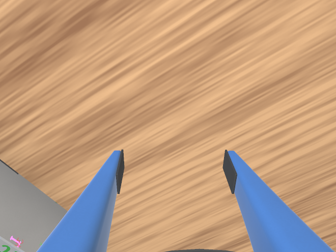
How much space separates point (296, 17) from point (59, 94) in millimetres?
146

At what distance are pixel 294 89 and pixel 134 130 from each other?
0.351 feet

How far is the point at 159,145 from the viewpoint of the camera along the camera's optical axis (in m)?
0.187

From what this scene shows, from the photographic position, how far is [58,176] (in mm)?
196

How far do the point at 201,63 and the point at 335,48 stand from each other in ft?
0.260

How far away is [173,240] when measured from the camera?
0.235 m

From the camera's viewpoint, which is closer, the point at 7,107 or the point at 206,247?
the point at 7,107

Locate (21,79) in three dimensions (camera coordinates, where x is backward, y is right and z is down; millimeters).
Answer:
(-160, -89, -28)

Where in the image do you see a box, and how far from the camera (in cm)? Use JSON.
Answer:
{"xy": [11, 213], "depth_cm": 17.0}

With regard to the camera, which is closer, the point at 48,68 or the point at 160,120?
the point at 48,68

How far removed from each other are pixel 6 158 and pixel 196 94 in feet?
0.459

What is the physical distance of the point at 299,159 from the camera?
19.9cm

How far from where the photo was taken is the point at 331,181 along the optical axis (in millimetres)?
211

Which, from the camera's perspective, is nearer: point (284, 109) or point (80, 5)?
point (80, 5)

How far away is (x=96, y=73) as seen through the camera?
161 millimetres

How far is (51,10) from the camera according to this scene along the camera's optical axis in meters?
0.143

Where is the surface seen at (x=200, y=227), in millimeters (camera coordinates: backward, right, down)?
(-229, 28, 87)

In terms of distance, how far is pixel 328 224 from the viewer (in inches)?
9.22
